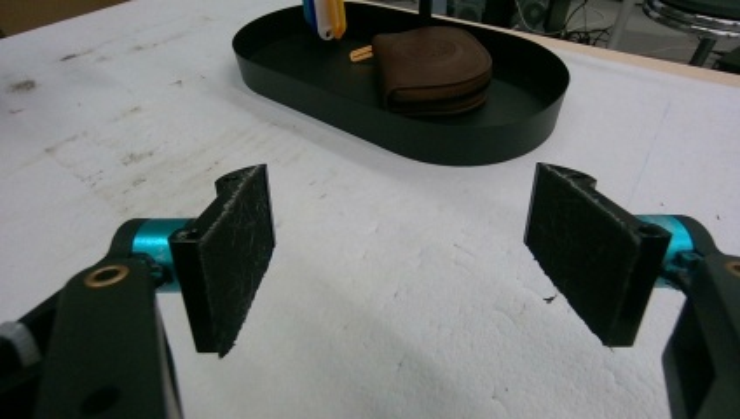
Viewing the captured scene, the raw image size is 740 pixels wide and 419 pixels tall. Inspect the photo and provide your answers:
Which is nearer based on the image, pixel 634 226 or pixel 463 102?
pixel 634 226

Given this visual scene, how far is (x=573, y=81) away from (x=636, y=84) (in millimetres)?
48

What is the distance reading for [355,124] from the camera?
0.867ft

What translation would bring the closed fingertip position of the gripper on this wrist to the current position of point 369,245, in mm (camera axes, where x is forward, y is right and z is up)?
(88, -9, -13)

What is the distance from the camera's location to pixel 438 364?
154mm

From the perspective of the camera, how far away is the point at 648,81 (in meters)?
0.308

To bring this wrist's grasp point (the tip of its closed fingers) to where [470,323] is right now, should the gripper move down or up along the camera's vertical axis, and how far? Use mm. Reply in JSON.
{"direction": "down", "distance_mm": 44}

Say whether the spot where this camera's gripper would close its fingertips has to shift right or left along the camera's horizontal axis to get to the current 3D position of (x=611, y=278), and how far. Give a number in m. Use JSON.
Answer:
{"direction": "right", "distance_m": 0.039}

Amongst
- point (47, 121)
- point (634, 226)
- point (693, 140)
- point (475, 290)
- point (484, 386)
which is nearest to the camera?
point (634, 226)

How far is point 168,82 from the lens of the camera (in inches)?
13.90

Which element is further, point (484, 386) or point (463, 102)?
point (463, 102)

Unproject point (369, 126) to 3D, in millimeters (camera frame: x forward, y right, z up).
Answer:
(257, 0, 56)

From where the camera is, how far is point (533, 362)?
15.3cm

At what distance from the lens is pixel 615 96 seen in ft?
0.962

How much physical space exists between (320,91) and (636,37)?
2.151m

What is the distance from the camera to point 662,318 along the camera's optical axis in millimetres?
162

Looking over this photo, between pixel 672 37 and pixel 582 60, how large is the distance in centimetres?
201.8

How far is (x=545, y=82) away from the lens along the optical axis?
293mm

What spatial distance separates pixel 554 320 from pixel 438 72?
0.608 feet

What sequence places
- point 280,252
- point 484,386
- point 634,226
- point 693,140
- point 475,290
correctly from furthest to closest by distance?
point 693,140, point 280,252, point 475,290, point 484,386, point 634,226

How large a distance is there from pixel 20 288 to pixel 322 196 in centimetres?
16.2

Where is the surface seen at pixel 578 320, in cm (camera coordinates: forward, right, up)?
(16.4, 9.1, -4.9)

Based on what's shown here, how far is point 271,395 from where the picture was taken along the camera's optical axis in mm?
149

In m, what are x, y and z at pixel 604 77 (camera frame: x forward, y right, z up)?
(0.315, 0.197, 0.110)

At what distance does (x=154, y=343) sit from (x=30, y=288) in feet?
0.657

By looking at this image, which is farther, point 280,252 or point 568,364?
point 280,252

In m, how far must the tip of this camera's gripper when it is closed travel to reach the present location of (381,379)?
0.073
